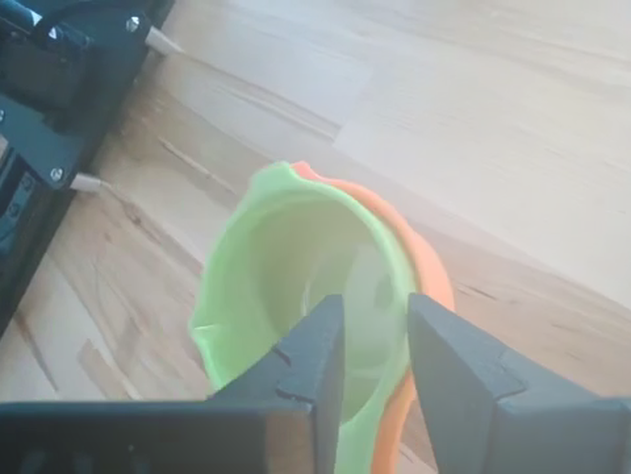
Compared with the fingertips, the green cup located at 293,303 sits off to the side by 3cm to the left.
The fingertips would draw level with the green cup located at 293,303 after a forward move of 5cm.
